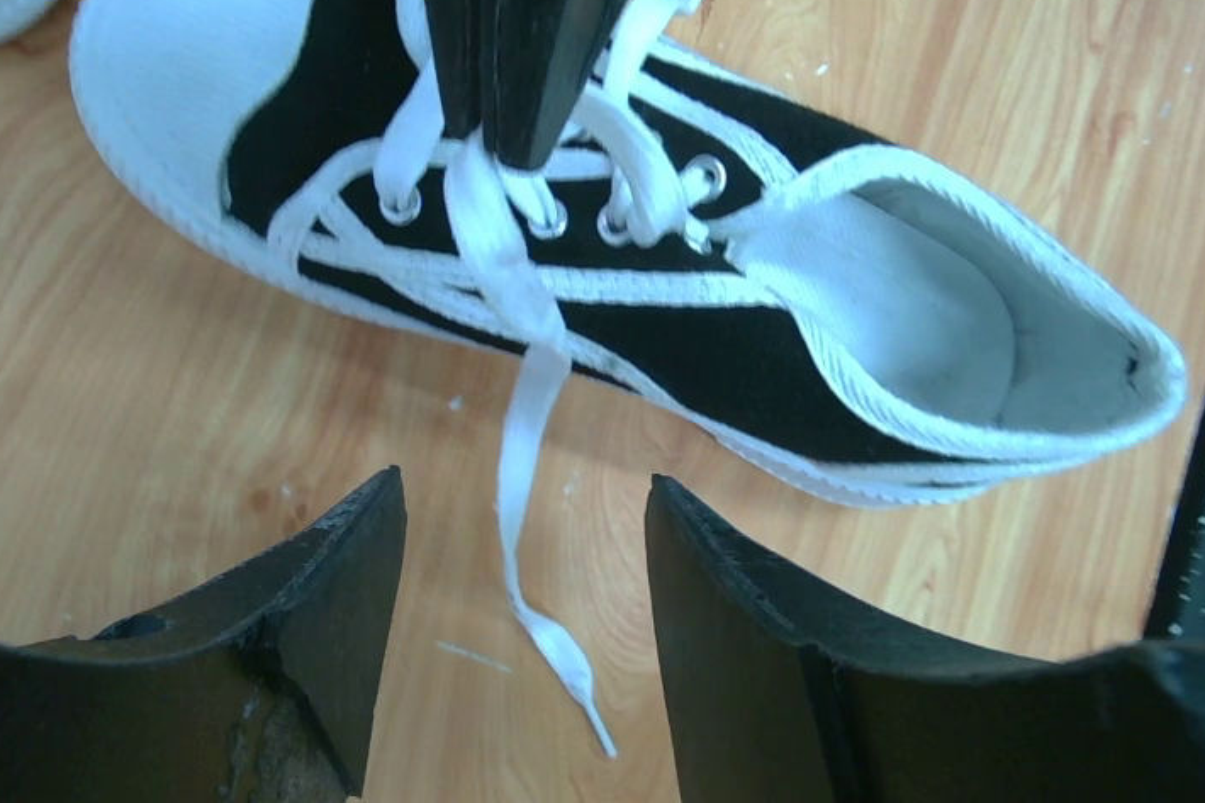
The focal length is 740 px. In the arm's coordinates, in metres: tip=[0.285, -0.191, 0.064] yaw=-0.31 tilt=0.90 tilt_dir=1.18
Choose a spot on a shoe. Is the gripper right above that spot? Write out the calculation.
Shoe: pixel (262, 85)
Where the gripper would land: (504, 467)
Offset right in the image ≈ -0.057 m
Offset up in the image ≈ 0.085 m
Image right, in the arm's axes = (cos(yaw), sin(yaw)) = (cos(-0.31), sin(-0.31)) = (0.952, -0.305)
Image up, in the arm's axes = (-sin(yaw), cos(yaw)) = (0.305, 0.952)
Move = offset right × image right + offset up × image up = -0.057 × (0.952, -0.305) + 0.085 × (0.305, 0.952) = (-0.028, 0.098) m
New position = tip + move = (0.285, -0.191) + (-0.028, 0.098) = (0.257, -0.093) m
Length of the move = √((-0.028)² + 0.098²) = 0.102 m
Lined up (within 0.02 m)? 0.102 ≥ 0.02, so no
